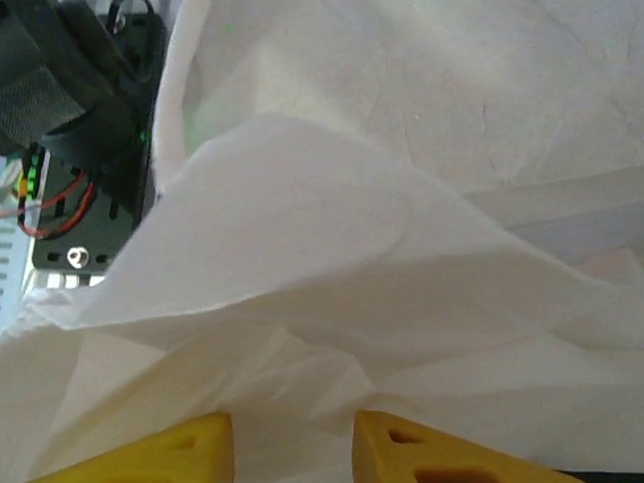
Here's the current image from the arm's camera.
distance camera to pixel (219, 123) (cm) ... 36
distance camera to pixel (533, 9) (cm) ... 37
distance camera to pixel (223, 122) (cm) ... 36
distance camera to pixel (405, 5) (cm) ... 38
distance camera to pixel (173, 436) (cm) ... 8
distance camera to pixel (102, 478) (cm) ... 7
